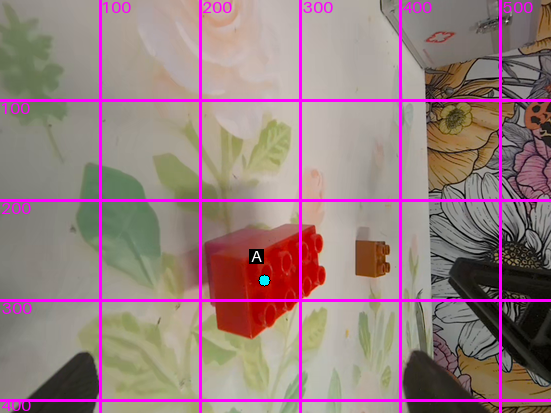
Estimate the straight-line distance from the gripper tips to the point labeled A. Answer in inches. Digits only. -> 1.9
